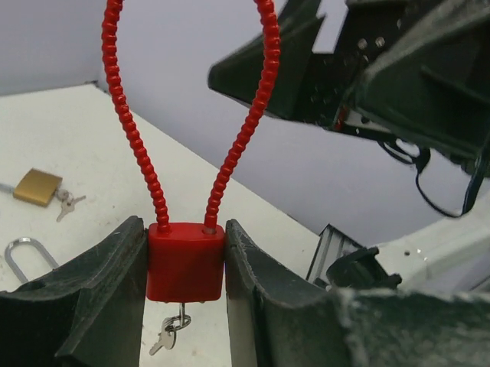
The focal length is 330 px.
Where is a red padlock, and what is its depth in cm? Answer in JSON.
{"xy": [185, 250], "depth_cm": 13.4}
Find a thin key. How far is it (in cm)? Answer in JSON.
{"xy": [68, 204], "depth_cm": 52.3}
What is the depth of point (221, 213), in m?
0.664
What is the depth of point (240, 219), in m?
0.674
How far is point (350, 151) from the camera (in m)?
0.698
